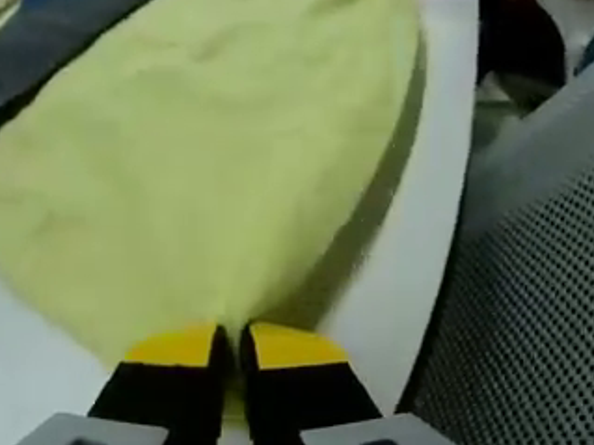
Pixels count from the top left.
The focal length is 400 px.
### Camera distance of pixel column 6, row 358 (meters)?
0.133

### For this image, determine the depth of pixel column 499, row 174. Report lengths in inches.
7.8

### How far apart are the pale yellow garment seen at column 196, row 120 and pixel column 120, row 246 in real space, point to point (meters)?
0.082

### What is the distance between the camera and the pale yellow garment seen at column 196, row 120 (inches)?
8.0

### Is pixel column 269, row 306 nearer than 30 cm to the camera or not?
yes

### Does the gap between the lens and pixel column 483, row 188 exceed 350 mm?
no

